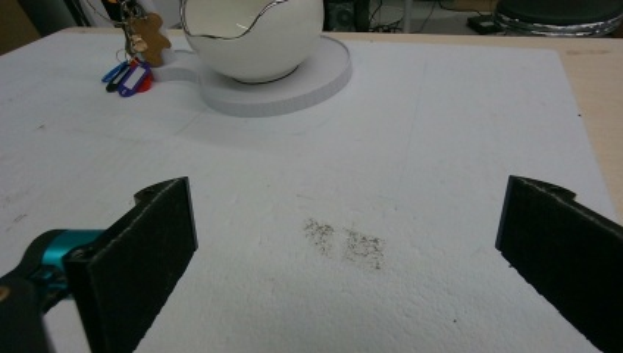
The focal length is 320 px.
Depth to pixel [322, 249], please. 0.187 m.
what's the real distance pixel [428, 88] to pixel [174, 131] 0.242 m.
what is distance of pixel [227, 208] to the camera 0.220 m.
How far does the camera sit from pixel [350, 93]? 0.312 m.
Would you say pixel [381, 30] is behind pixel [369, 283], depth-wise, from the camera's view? Yes.
